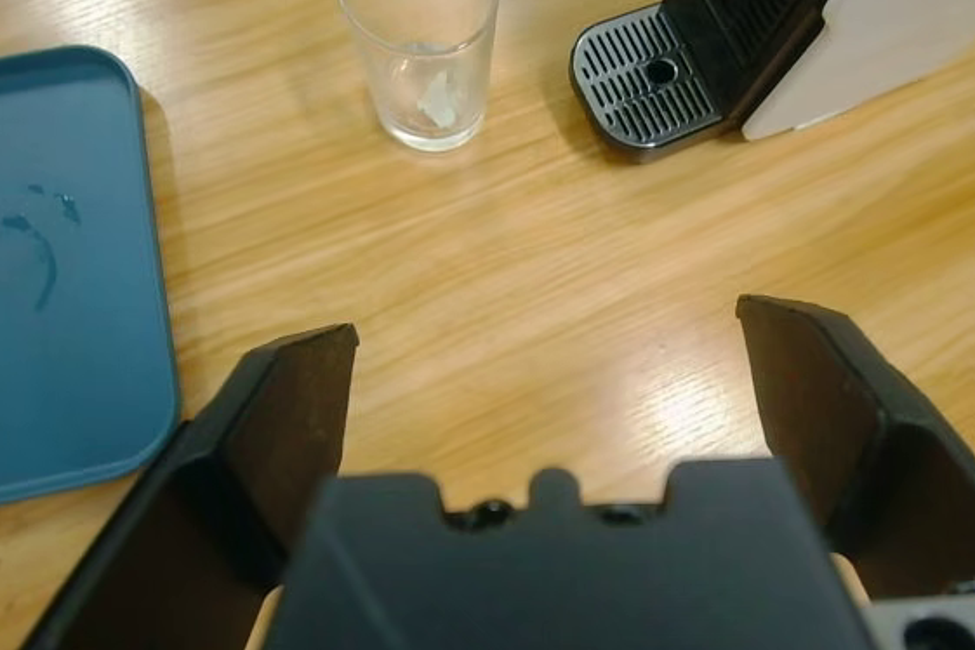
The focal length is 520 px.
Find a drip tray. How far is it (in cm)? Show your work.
Position in the image: (638, 82)
Edge pixels: (608, 22), (669, 143)
Span in the image = √((669 − 608)² + (143 − 22)²) = 136 px
Real span ≈ 8.2 cm
Distance from the camera = focal length × real span / span in the image = 520 × 8.2 / 136 = 31.4 cm
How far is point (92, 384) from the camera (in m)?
0.262
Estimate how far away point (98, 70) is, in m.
0.283
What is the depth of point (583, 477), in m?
0.292
